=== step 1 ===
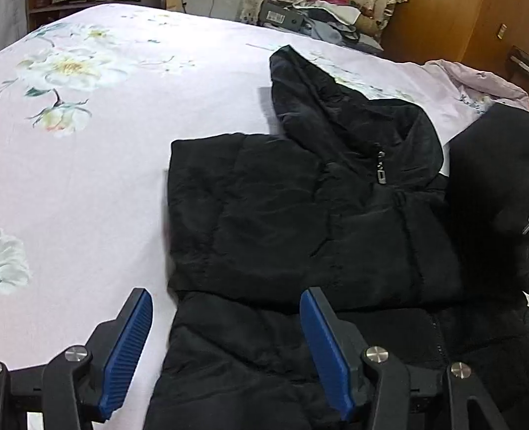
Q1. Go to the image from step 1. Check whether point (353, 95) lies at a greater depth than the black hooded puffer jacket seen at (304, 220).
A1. Yep.

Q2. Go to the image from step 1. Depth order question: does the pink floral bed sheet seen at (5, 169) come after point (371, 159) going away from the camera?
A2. Nope.

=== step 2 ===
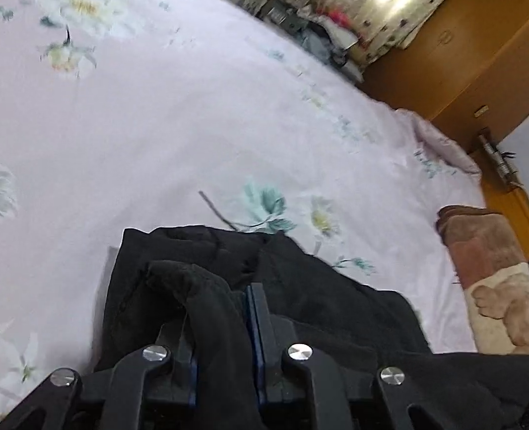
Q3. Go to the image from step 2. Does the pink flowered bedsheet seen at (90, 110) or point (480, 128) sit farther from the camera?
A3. Point (480, 128).

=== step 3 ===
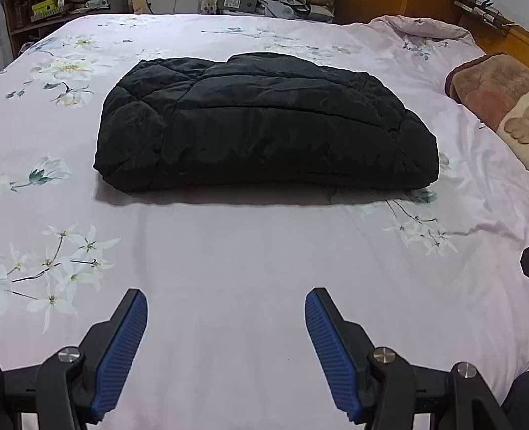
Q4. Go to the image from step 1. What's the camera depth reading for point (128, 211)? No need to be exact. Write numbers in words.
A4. Two hundred fifty-four millimetres.

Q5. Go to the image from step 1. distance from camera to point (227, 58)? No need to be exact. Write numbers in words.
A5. Five hundred seventy-nine millimetres.

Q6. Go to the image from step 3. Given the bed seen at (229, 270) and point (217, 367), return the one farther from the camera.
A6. The bed seen at (229, 270).

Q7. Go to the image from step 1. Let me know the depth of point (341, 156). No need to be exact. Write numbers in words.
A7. Three hundred fifty-one millimetres.

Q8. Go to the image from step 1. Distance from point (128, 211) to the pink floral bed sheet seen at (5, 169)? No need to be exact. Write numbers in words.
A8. One hundred forty-eight millimetres.

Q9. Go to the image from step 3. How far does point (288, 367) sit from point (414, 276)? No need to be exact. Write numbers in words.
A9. One hundred ninety-five millimetres.

